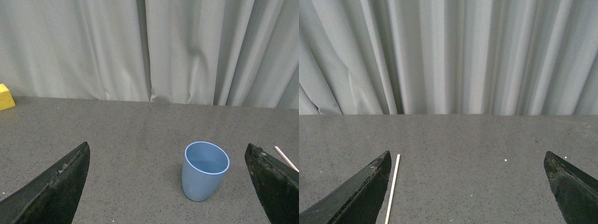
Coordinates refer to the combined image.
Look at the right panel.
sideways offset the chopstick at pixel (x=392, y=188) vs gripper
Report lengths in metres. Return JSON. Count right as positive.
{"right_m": -0.132}
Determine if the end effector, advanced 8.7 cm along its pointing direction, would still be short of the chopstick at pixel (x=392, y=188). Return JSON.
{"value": true}
